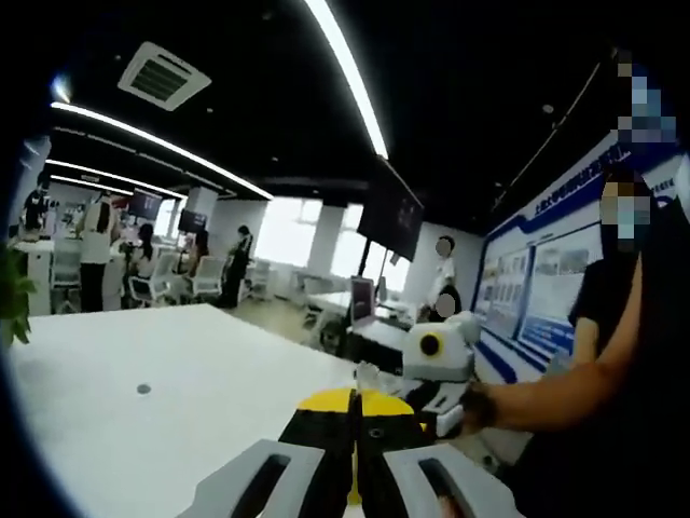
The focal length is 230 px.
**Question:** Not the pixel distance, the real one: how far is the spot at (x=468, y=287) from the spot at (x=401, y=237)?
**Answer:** Around 3.64 m.

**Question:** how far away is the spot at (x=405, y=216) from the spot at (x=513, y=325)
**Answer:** Just about 1.97 m.

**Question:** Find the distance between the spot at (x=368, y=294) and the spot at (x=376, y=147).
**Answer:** I get 1.79 m.

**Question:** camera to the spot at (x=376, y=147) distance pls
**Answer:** That's 2.15 m.

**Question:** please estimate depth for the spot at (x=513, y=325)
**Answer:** That's 2.09 m.

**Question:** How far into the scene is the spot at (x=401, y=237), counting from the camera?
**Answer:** Somewhere near 1.15 m.

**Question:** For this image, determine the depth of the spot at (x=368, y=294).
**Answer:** Somewhere near 1.17 m.

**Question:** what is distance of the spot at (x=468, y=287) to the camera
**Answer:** 4.18 m.

